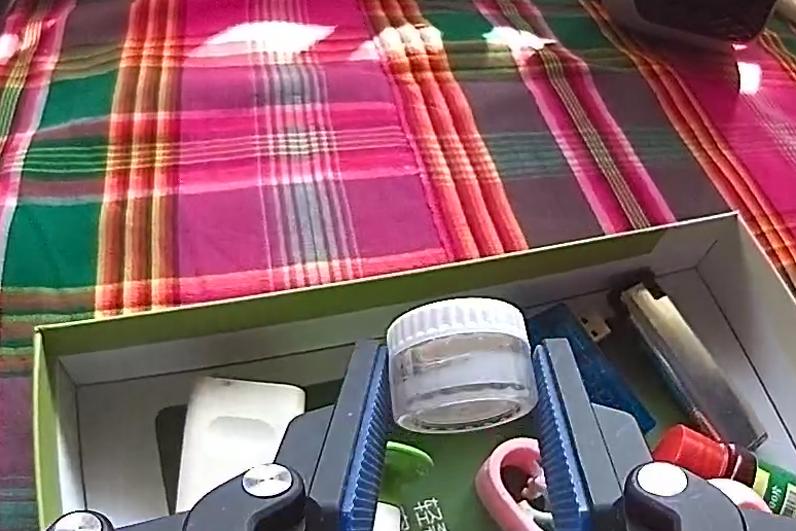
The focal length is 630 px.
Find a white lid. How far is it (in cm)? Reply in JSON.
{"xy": [420, 324], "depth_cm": 11.0}
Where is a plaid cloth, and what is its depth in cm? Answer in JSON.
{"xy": [374, 87], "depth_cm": 29.0}
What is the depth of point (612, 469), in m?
0.08
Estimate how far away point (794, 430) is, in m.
0.20
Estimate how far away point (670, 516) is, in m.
0.07
